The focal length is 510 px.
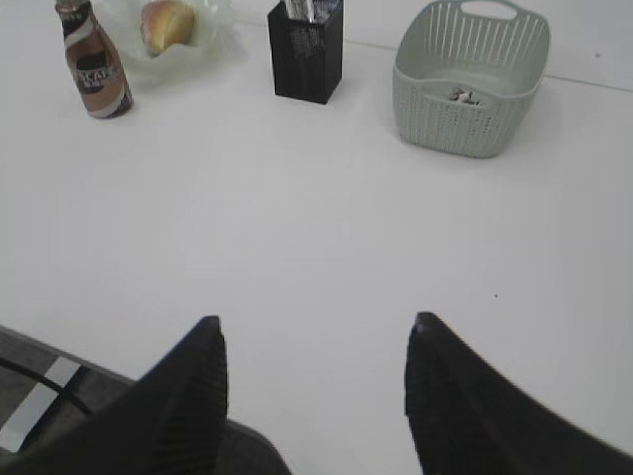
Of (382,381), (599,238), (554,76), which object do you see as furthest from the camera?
(554,76)

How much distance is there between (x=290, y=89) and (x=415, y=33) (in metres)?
0.168

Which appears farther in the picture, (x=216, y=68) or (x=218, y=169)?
(x=216, y=68)

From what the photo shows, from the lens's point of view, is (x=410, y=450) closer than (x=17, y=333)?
Yes

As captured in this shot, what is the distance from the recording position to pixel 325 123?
618 mm

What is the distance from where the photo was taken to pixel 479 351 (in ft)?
1.353

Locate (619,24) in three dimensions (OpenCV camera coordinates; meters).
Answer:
(0.459, -0.323, 0.761)

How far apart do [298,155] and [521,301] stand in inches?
11.13

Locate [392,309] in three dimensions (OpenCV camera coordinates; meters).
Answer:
(0.066, 0.062, 0.439)

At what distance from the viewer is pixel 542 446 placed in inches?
2.70

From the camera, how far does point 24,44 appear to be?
0.757 m

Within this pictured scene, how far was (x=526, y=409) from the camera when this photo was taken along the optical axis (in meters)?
0.079

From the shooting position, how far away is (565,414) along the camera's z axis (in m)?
0.378

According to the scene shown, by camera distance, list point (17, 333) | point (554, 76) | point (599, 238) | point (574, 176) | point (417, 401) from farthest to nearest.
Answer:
point (554, 76)
point (574, 176)
point (599, 238)
point (17, 333)
point (417, 401)

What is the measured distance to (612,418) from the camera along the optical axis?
375 millimetres

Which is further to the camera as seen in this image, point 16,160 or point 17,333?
point 16,160

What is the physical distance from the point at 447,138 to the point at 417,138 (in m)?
0.035

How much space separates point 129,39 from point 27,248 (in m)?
0.389

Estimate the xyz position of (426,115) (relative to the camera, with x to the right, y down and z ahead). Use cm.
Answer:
(11.8, -13.1, 53.6)

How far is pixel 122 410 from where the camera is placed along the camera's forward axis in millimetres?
80

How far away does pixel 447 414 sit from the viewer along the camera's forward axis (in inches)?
3.58

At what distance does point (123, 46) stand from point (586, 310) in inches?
26.50

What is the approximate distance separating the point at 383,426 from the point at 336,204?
229 millimetres
